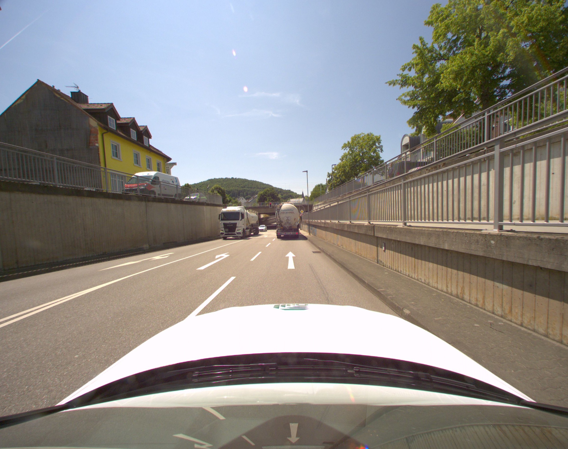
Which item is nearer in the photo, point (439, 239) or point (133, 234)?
point (439, 239)

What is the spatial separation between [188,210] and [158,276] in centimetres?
1542

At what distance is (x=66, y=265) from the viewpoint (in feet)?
26.9

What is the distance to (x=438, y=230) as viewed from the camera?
13.1 feet

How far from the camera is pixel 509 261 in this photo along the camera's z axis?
9.17 ft

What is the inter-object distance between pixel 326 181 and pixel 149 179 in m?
34.1

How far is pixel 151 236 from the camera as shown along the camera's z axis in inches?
586

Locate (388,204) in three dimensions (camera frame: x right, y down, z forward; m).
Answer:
(2.95, -0.54, 6.25)

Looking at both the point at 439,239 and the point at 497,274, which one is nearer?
the point at 497,274

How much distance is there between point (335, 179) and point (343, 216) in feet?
106

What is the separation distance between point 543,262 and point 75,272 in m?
11.4

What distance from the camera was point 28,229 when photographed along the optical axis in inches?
312

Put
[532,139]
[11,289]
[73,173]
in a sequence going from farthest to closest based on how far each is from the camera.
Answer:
[73,173], [11,289], [532,139]

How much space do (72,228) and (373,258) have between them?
12.9 metres

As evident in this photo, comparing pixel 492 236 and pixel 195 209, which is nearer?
pixel 492 236

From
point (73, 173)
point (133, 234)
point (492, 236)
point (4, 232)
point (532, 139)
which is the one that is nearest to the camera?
point (532, 139)

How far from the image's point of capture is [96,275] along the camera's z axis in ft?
22.4

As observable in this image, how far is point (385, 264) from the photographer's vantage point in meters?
6.45

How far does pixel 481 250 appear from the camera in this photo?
3.09 m

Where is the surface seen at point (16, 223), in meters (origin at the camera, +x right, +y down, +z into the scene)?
(-9.68, -0.01, 7.58)

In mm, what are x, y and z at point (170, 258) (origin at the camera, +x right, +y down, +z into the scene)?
(-5733, 1695, 10366)

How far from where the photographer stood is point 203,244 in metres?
17.5

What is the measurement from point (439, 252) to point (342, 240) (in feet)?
25.0
